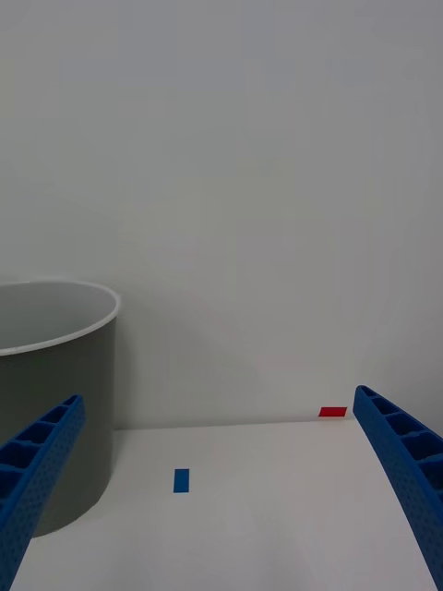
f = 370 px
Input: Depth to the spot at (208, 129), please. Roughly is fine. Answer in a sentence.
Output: In this image, the depth of the spot at (208, 129) is roughly 0.43m.
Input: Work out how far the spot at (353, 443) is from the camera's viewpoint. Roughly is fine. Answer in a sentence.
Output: The camera is separated from the spot at (353, 443) by 0.53m.
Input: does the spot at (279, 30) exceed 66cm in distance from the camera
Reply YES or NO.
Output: NO
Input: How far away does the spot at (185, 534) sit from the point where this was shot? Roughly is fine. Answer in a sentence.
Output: Along the camera's viewing axis, the spot at (185, 534) is 0.39m out.
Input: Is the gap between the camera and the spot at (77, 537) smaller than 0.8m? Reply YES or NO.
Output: YES
